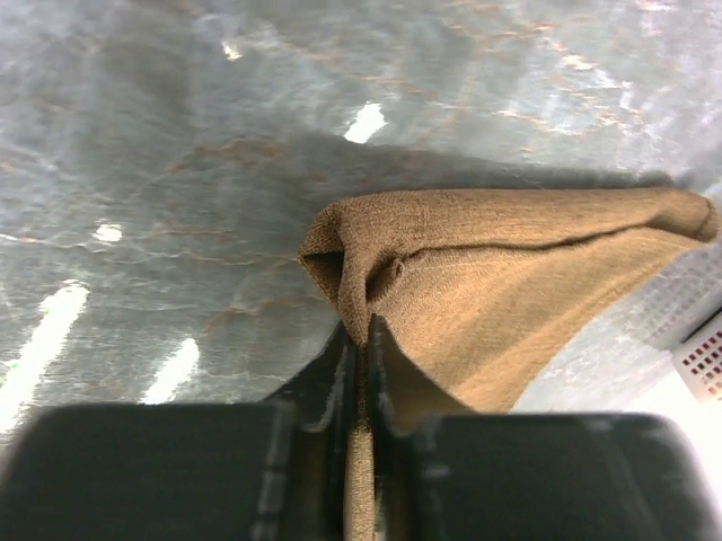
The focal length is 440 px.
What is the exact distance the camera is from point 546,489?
0.030m

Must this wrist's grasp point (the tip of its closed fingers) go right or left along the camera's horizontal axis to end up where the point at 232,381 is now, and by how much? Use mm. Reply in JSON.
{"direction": "left", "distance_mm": 50}

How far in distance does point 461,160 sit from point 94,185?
0.345 ft

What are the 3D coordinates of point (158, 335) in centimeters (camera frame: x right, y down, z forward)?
(-6.4, 1.9, 13.6)

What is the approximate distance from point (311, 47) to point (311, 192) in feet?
0.128

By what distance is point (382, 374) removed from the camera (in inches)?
3.72

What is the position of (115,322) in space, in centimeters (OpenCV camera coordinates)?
(-7.2, 1.4, 12.5)

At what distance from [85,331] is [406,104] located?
0.358 feet

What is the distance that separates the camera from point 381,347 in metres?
0.114

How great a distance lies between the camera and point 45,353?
0.396 ft

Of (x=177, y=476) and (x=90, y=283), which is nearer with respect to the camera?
(x=177, y=476)

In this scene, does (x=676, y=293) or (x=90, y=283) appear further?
(x=676, y=293)

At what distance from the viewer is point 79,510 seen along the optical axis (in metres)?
0.029

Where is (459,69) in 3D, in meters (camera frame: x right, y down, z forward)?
(0.025, -0.056, 0.121)

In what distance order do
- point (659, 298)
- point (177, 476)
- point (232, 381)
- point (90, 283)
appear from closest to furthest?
point (177, 476) < point (90, 283) < point (232, 381) < point (659, 298)

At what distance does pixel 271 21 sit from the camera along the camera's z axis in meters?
0.091

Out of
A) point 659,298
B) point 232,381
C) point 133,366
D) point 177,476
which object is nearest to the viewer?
point 177,476

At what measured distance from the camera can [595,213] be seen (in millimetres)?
193

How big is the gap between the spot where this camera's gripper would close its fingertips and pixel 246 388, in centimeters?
6.1

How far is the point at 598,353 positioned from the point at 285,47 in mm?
399

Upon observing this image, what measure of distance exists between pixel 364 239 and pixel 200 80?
6.4 centimetres

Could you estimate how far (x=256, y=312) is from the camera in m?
0.149

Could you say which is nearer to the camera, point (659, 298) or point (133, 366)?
point (133, 366)

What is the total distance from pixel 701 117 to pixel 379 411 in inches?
8.45

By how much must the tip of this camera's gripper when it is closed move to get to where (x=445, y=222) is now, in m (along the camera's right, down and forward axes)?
(0.028, -0.036, 0.003)

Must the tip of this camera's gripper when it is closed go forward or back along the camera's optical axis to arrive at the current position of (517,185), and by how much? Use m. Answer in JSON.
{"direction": "forward", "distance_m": 0.020}

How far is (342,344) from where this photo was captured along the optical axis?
0.116 m
